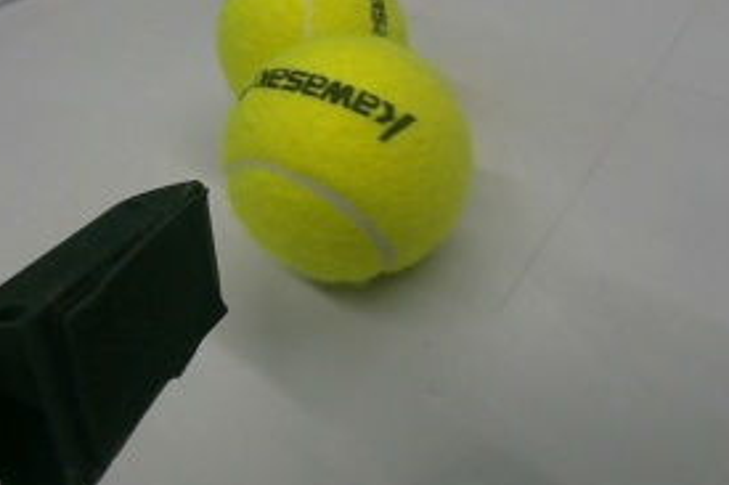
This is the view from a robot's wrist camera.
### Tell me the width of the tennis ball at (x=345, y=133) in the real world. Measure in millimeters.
60 mm

